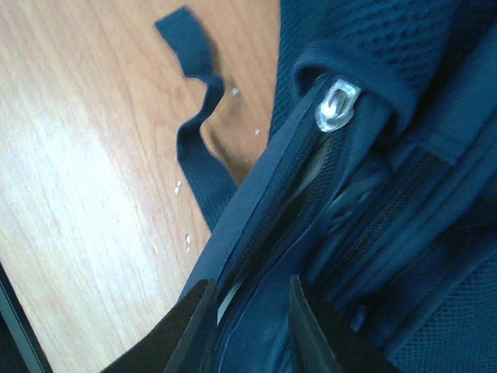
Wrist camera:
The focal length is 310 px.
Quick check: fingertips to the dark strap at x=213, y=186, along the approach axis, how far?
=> That'd be 77 millimeters.
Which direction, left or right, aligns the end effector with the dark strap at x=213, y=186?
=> Should be left.
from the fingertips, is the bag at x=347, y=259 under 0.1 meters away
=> yes
